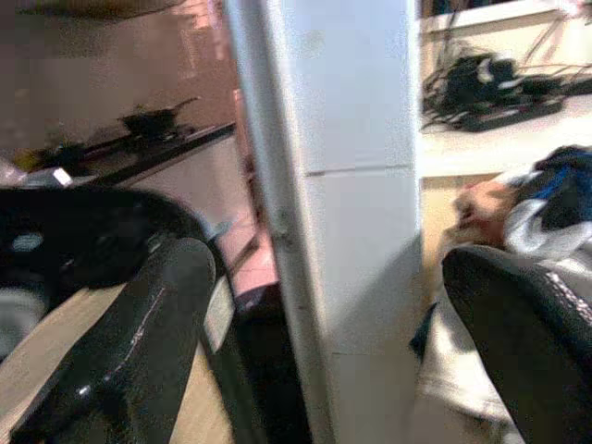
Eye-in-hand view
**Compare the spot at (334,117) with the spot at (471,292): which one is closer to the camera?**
The spot at (471,292) is nearer.

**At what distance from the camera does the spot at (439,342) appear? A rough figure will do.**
About 38 cm from the camera.

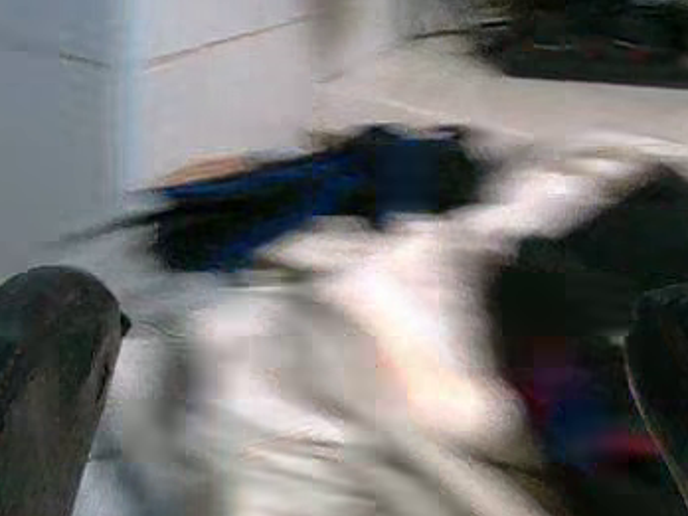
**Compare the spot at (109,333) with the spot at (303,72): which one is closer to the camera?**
The spot at (109,333) is nearer.

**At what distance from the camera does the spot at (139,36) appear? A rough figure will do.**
About 42 cm from the camera.

